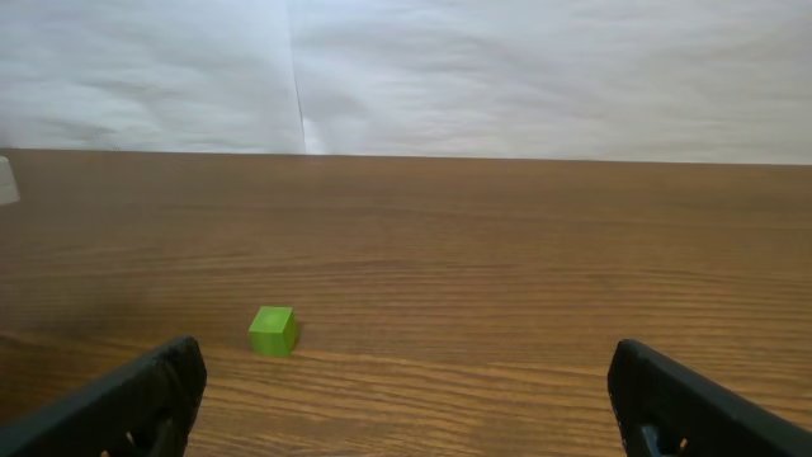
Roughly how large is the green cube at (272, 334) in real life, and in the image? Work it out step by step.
Physical span ≈ 3.7 cm
Endpoints: (272, 306), (272, 356)
Span in the image = 356 - 306 = 50 px
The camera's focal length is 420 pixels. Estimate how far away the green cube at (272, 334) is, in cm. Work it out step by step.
Depth = focal length * physical span / span in the image = 420 * 3.7 / 50 = 31.1 cm
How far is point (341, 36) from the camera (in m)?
0.55
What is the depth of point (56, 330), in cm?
34.5
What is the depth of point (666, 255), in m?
0.41
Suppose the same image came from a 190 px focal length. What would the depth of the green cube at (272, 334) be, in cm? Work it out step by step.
Depth = focal length * physical span / span in the image = 190 * 3.7 / 50 = 14.1 cm
